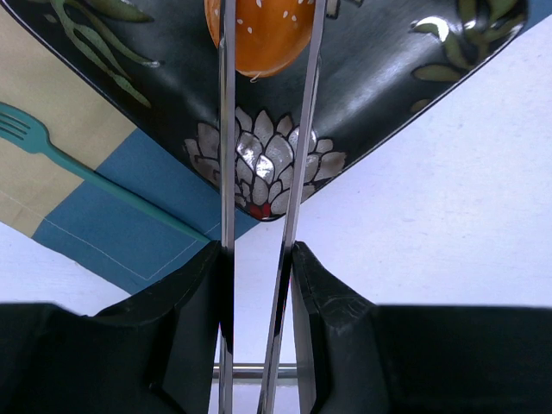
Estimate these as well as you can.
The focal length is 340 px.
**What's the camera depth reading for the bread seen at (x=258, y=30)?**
approx. 5.0 inches

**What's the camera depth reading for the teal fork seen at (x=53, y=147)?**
approx. 8.3 inches

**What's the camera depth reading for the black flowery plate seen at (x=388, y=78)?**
approx. 7.7 inches

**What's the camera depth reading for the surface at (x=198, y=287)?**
approx. 3.9 inches

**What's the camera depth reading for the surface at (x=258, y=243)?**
approx. 10.9 inches

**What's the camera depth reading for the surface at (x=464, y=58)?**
approx. 7.4 inches

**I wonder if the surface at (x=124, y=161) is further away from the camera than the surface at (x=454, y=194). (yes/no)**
no

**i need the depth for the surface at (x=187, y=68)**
approx. 7.2 inches

